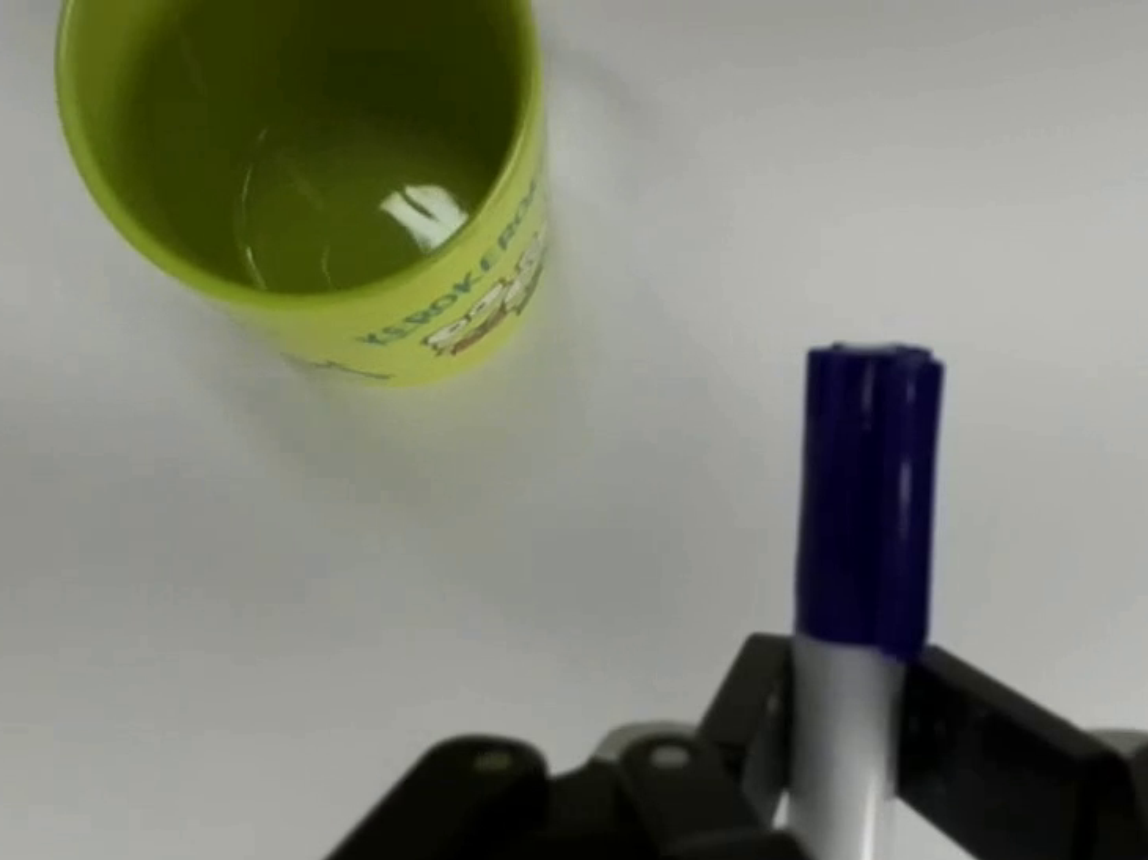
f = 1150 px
### Knock the dark blue cap at pixel (873,382) into the cup: which way does the cup go on camera, left or right? Return JSON.
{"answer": "left"}

### Printed on a clear overhead transparency and flipped over, which side of the cup would the dark blue cap at pixel (873,382) show up on, left or right? Return JSON.
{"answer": "left"}

### Suppose the dark blue cap at pixel (873,382) were placed in the cup's spot. Would it appear larger in the camera image than it does now? Return JSON.
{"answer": "no"}

### Suppose you skip the cup except when it is farther from the camera than the dark blue cap at pixel (873,382). Do you skip the cup? Return JSON.
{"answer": "no"}

